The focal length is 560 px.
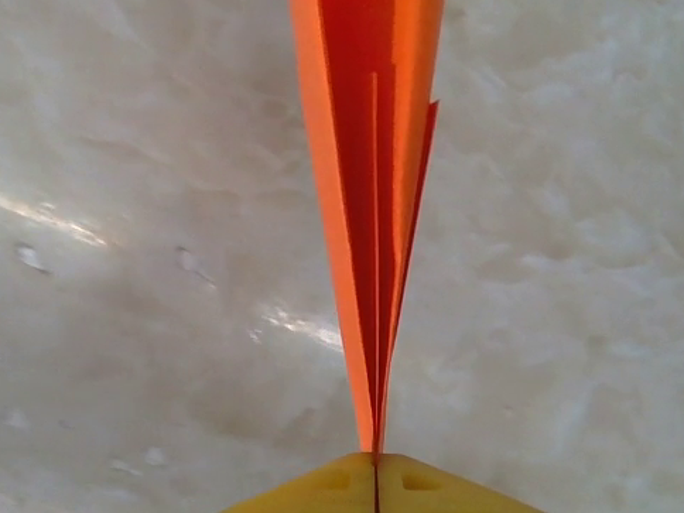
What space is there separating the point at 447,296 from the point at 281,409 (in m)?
0.085

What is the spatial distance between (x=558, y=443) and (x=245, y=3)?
0.777 feet

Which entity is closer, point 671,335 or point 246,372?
point 246,372

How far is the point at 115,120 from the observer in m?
0.202

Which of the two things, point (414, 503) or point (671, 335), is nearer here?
point (414, 503)

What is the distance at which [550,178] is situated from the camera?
0.257 m

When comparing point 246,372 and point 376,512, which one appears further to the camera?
point 246,372

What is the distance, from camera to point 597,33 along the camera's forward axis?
0.873 ft

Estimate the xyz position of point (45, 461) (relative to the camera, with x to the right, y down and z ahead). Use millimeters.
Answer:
(-102, 71, 194)

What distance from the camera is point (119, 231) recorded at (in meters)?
0.202

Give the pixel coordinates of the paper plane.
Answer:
(366, 140)

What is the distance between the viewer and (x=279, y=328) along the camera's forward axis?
21.9 cm

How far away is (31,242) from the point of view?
19.4cm

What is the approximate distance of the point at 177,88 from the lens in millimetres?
208

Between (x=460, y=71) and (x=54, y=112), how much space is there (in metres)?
0.161

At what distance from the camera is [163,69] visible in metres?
0.207

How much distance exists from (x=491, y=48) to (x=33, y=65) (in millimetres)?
182

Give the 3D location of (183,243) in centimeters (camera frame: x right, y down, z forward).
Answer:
(-5.8, -0.5, 20.8)
